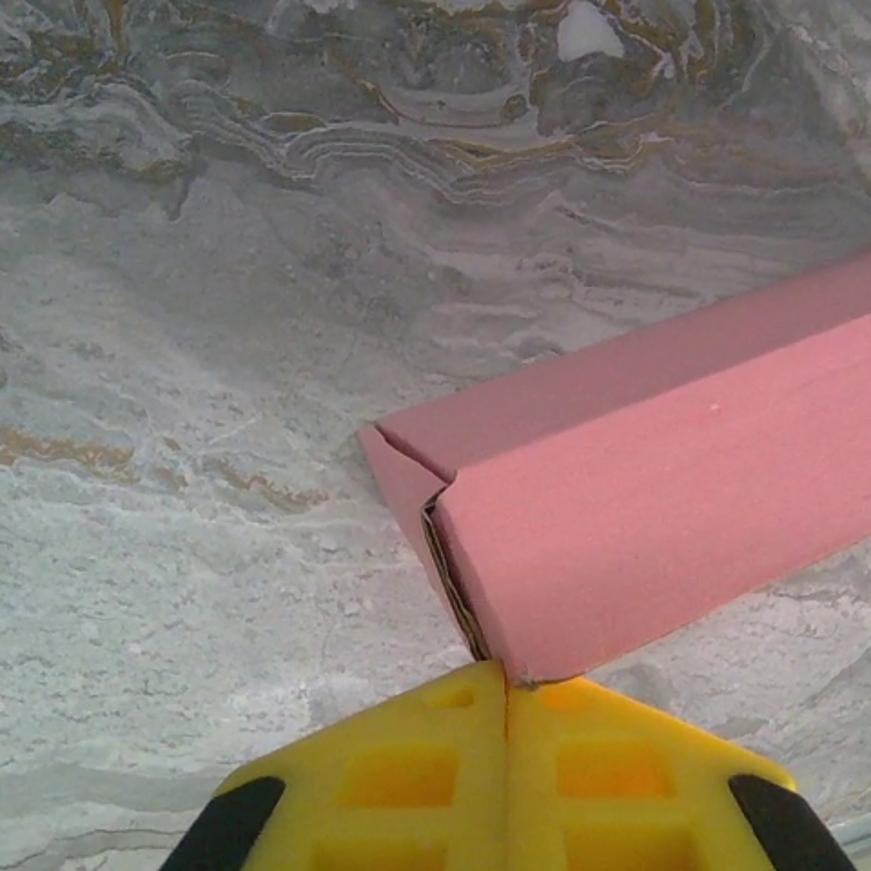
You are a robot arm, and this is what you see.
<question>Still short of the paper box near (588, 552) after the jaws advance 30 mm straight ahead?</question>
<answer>No.</answer>
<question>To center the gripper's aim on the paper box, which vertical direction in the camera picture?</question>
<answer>As shown by the wrist cam, the gripper reaches the paper box in aim by moving up.</answer>
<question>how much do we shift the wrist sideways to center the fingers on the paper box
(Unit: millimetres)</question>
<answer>The sideways correction needed to align the end effector with the paper box is 12 mm to the right.</answer>
